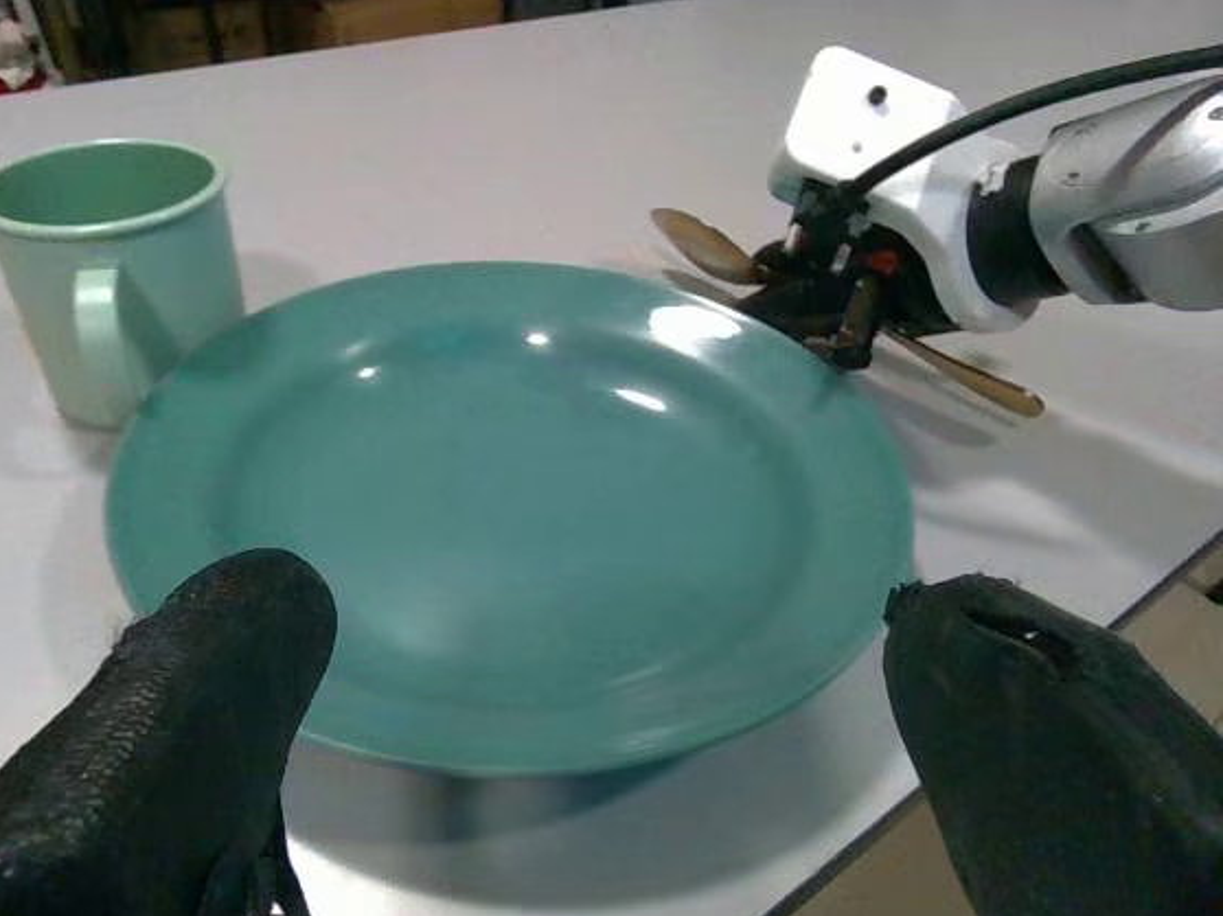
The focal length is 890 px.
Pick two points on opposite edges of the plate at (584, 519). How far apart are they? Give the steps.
Real size ≈ 21.8 cm
Edge pixels: (108, 519), (910, 519)
Size in pixels = 910 - 108 = 802 px
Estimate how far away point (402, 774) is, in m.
0.21
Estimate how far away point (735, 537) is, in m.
0.27
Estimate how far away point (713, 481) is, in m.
0.29
